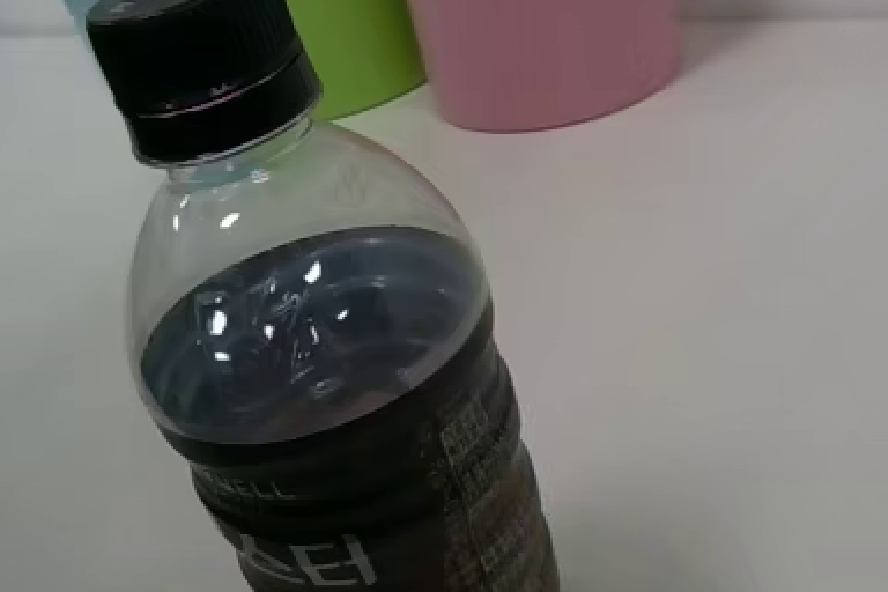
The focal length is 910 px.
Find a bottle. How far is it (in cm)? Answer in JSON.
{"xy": [324, 352], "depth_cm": 14.7}
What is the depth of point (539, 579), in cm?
20.2
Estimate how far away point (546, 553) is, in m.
0.207
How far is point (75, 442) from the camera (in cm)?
37.6
